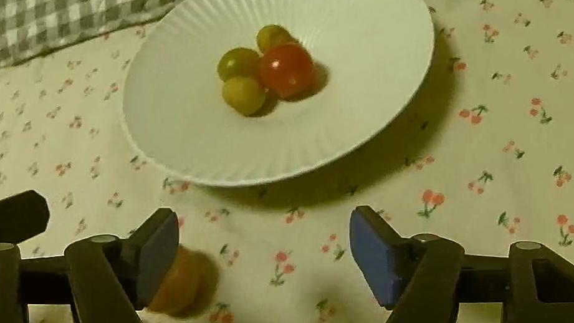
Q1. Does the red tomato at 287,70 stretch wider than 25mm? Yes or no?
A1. Yes.

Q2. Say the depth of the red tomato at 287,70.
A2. 29.9cm.

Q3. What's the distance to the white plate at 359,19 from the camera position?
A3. 32.2cm.

